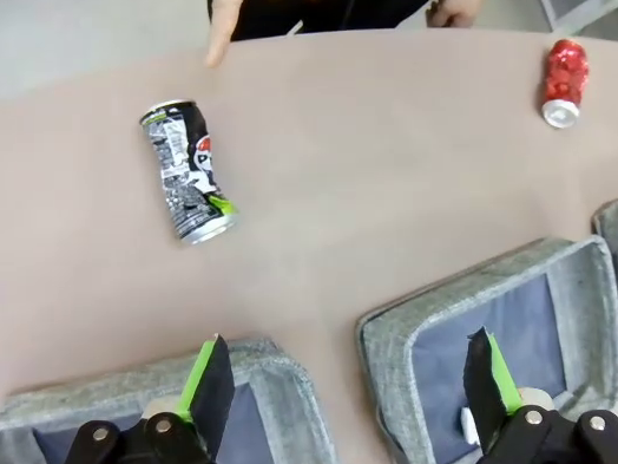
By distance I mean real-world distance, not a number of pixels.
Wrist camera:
The spot at pixel <137, 442> and the spot at pixel <485, 392> sit about 97 millimetres from each other.
The camera's distance to the spot at pixel <182, 188> comes out to 325 millimetres.
The distance from the spot at pixel <131, 80> to the spot at pixel <182, 188> is 129 millimetres.
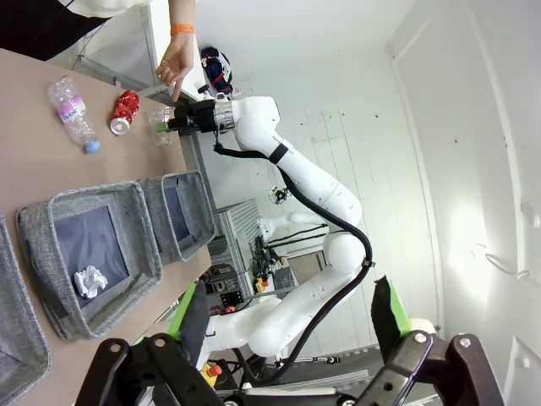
The spot at pixel <30, 118> and the spot at pixel <489, 74> sit about 2430 millimetres from each other.
The camera's distance to the spot at pixel <30, 118> comes out to 396 millimetres.
The distance from the spot at pixel <319, 70> to the spot at pixel <386, 205> is 1740 millimetres.
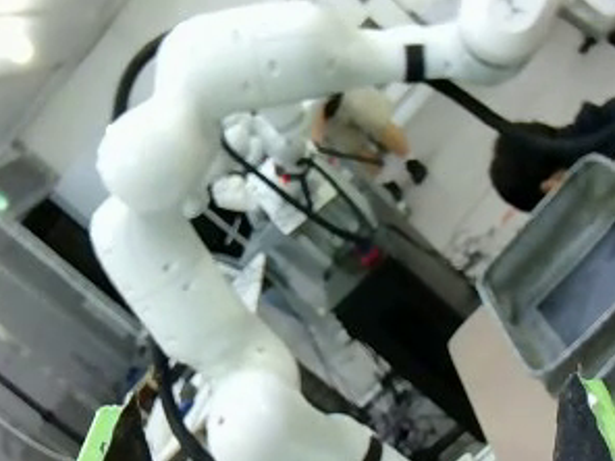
The spot at pixel <470, 69> and the spot at pixel <478, 202> sit about 3053 millimetres from each other.
The camera's distance to the spot at pixel <603, 19> comes out to 723 millimetres.
The distance from the spot at pixel <551, 90> to the spot at pixel <287, 432> is 3529 millimetres.
